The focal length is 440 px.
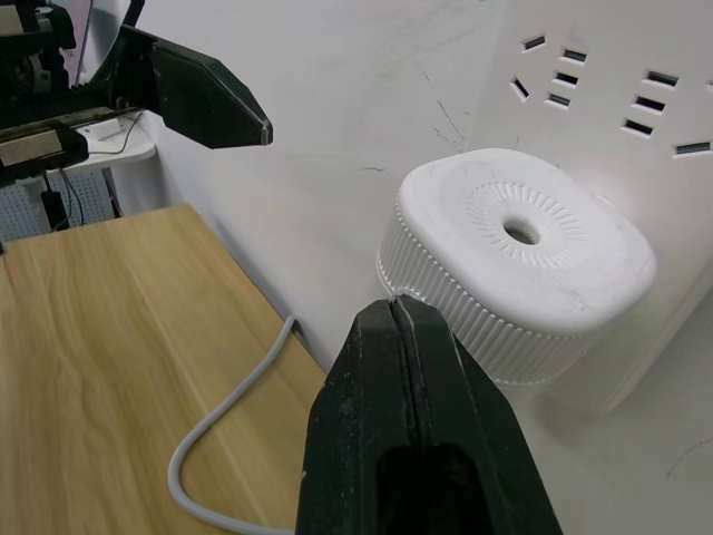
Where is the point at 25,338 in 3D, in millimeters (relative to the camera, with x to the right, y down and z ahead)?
(-304, 67, 392)

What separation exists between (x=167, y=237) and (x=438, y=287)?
0.51 meters

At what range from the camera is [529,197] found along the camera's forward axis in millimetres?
116

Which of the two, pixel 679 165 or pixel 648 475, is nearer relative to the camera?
pixel 679 165

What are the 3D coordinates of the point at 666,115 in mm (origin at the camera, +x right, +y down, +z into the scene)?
(84, -41, 116)

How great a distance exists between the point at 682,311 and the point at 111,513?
0.33m

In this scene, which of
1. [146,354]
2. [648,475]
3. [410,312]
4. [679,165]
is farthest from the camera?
[146,354]

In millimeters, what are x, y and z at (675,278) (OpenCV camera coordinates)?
(95, 4, 127)

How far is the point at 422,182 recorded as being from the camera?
4.32 inches

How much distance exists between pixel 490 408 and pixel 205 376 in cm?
34.5

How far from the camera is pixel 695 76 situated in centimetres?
11.0

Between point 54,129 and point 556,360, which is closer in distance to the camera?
point 556,360

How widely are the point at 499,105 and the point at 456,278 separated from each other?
91 mm

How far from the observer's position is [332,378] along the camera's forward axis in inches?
2.83

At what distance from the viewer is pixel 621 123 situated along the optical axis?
4.91 inches

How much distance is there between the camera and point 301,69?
30.4cm

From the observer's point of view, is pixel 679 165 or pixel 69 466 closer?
pixel 679 165

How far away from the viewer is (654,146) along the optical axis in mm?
121

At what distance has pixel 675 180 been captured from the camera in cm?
12.0

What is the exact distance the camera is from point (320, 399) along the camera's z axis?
0.07 m

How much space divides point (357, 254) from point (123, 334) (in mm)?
244

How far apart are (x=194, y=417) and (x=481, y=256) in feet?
1.01

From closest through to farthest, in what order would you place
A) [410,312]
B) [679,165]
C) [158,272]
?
[410,312] < [679,165] < [158,272]
